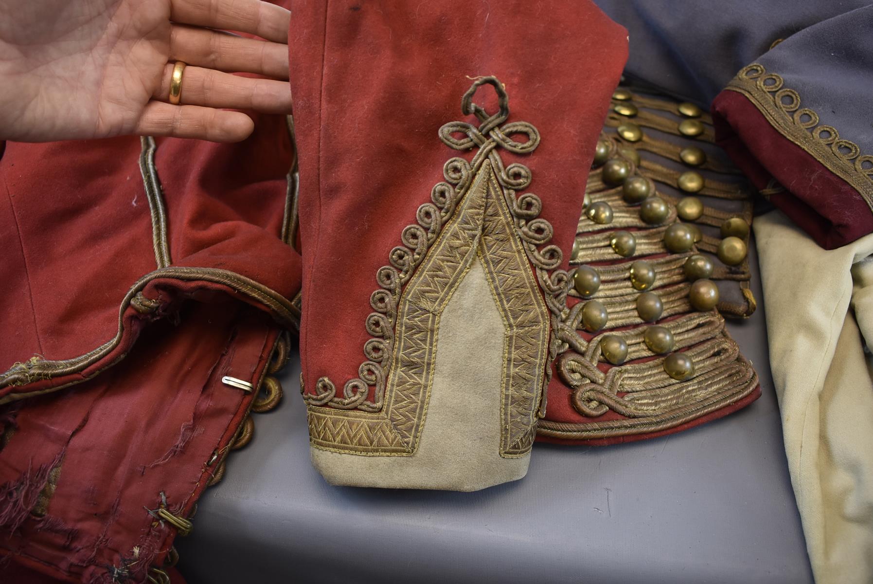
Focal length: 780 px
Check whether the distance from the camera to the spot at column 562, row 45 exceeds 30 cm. yes
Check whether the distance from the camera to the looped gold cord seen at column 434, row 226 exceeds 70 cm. no
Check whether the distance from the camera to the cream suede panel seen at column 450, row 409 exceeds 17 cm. yes
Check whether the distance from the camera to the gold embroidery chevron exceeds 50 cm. no
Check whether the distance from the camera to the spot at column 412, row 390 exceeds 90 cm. no
